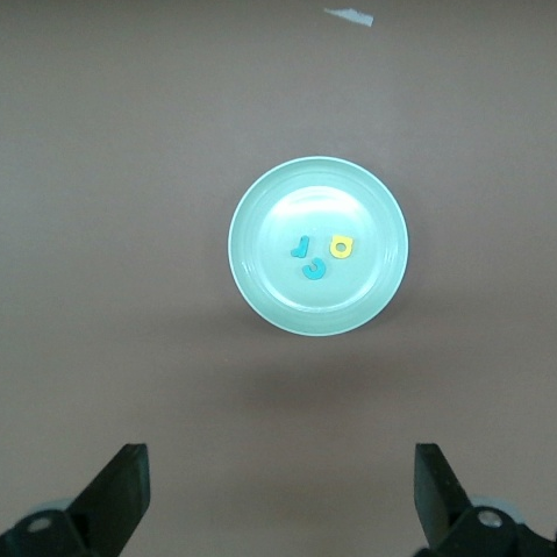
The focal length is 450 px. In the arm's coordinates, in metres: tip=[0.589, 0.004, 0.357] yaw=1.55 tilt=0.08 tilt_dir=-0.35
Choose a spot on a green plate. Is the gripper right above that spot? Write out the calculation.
Green plate: at (316, 237)
Where the gripper would land: (310, 287)
Offset right in the image ≈ 0.008 m
Offset up in the image ≈ 0.057 m
Image right, in the arm's axes = (cos(yaw), sin(yaw)) = (cos(1.55), sin(1.55)) = (0.021, 1.000)
Image up, in the arm's axes = (-sin(yaw), cos(yaw)) = (-1.000, 0.021)
Move = offset right · image right + offset up · image up = 0.008 · (0.021, 1.000) + 0.057 · (-1.000, 0.021) = (-0.057, 0.009) m
Goal = tip + move = (0.589, 0.004) + (-0.057, 0.009) = (0.532, 0.013) m
Length of the move = √((-0.057)² + 0.009²) = 0.058 m
Lined up (within 0.02 m)? 0.058 ≥ 0.02, so no
